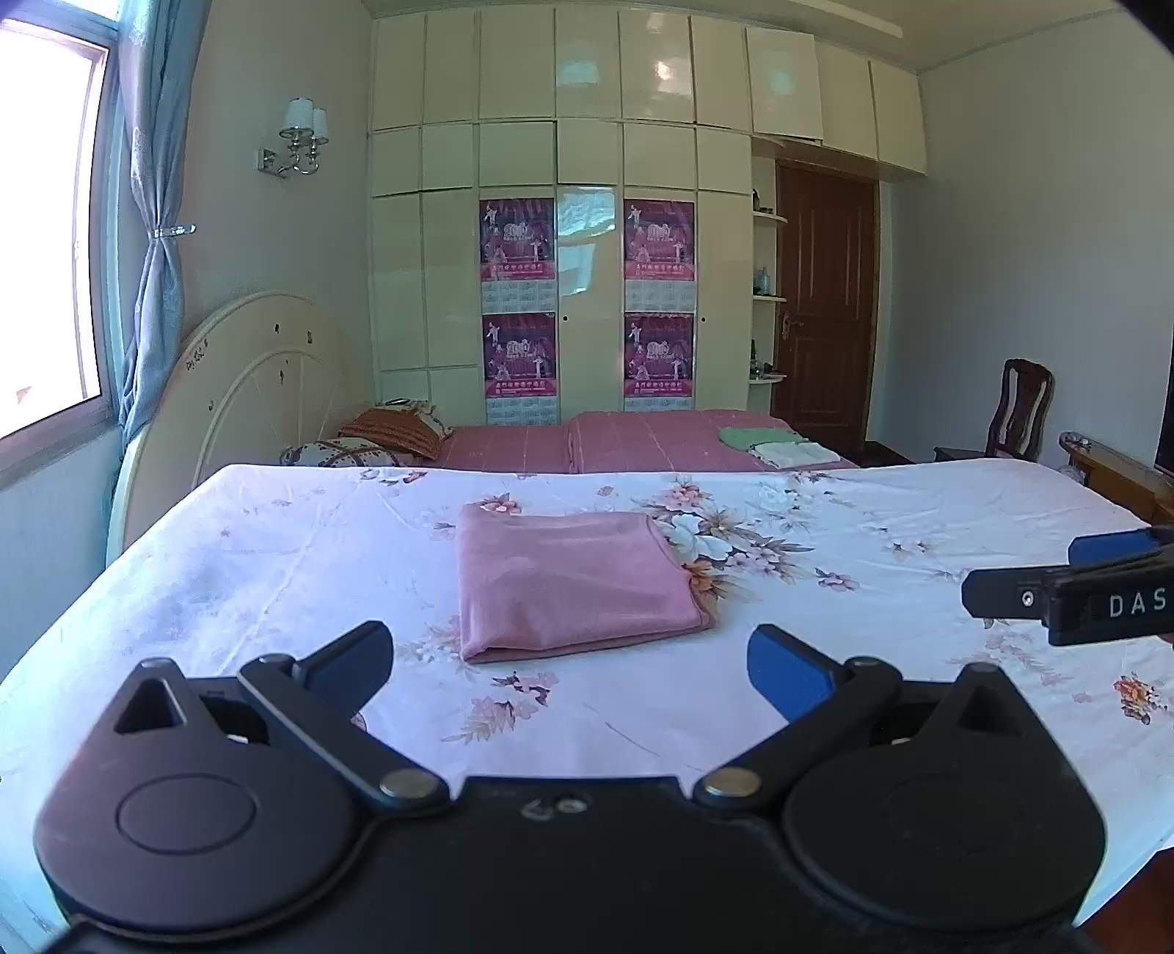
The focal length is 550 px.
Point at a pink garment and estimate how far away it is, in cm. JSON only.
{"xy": [573, 587], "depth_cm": 51.0}
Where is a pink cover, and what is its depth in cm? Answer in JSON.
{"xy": [646, 439], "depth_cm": 199.4}
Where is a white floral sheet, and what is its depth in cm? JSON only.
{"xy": [293, 573], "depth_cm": 57.9}
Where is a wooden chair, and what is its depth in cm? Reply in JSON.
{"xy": [1015, 410], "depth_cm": 206.8}
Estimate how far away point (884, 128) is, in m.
2.325
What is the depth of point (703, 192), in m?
2.481
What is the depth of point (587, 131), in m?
2.320
